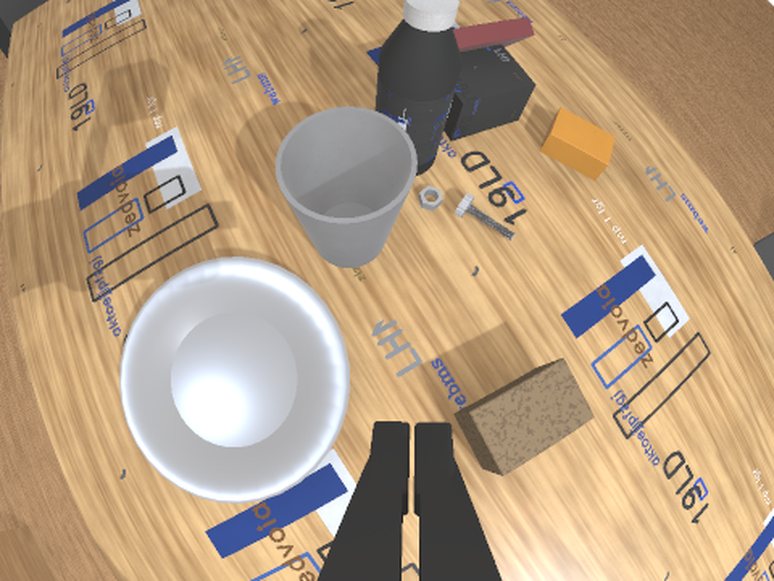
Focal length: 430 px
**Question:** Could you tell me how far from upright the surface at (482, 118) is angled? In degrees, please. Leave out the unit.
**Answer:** 0

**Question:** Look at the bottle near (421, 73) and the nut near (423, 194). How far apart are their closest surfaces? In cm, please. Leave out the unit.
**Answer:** 1.6

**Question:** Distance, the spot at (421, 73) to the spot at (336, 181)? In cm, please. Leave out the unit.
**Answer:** 9.9

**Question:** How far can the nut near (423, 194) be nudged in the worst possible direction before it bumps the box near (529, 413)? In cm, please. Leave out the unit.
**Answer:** 14.0

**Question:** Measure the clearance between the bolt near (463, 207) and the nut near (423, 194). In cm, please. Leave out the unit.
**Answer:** 1.3

